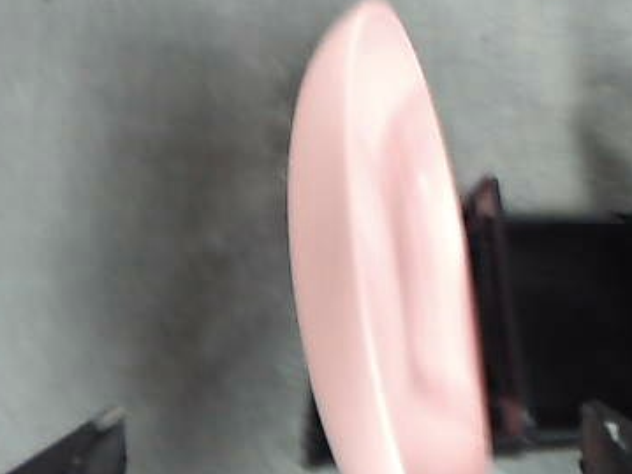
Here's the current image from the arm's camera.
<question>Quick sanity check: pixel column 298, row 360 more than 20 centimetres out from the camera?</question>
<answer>Yes.</answer>
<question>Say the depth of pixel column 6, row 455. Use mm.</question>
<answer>Around 339 millimetres.</answer>
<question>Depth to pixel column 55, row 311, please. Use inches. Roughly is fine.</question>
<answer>Around 14 inches.</answer>
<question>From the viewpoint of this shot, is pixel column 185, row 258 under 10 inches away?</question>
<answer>No.</answer>
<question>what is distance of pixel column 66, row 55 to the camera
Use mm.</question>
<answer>Around 402 millimetres.</answer>
